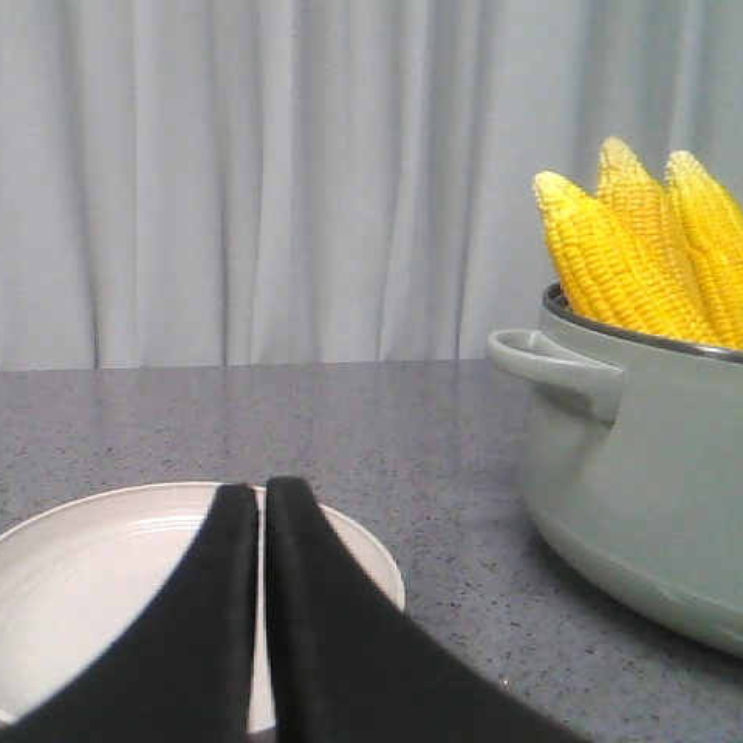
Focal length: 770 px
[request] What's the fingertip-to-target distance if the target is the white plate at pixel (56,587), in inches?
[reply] 10.6
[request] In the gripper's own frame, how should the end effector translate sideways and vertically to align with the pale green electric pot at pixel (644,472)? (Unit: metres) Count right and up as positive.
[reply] (+0.157, -0.093)
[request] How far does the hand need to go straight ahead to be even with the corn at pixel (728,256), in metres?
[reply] 0.301
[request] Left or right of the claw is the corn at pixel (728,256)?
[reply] right
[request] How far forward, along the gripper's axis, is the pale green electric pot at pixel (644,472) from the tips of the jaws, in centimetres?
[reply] 16.5
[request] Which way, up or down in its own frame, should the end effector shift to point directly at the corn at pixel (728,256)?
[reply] down
